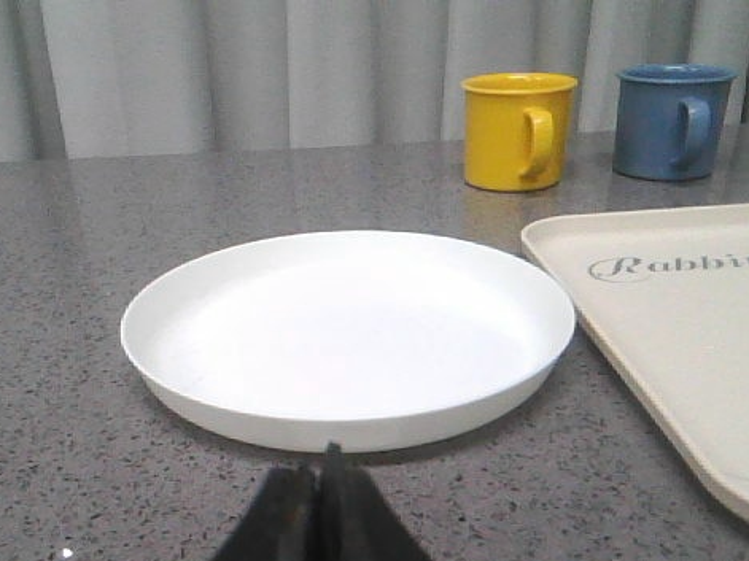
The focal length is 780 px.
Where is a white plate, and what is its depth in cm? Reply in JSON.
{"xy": [350, 334], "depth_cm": 35.2}
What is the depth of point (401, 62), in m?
0.702
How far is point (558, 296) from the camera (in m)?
0.331
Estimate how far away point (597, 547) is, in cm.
21.9
